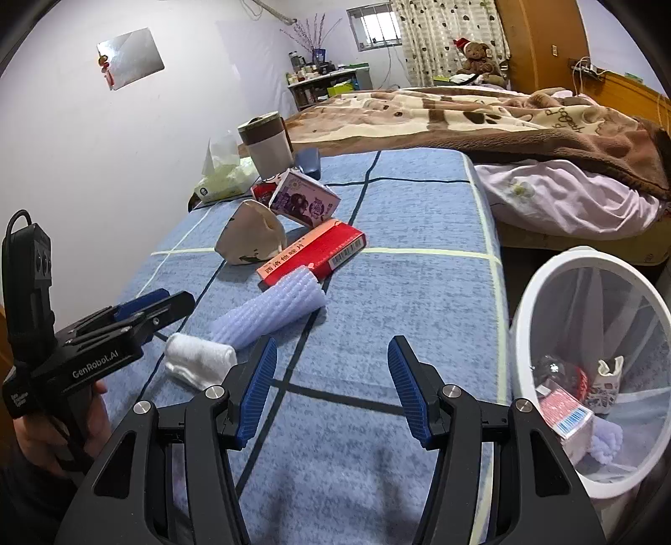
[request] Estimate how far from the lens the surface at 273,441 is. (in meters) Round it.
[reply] 0.16 m
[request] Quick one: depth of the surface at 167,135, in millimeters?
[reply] 1135 mm
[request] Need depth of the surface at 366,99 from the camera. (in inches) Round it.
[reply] 44 in
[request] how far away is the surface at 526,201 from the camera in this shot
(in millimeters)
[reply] 411 mm
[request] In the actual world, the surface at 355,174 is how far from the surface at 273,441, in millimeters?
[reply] 387 mm
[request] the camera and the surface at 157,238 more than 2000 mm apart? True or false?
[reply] False
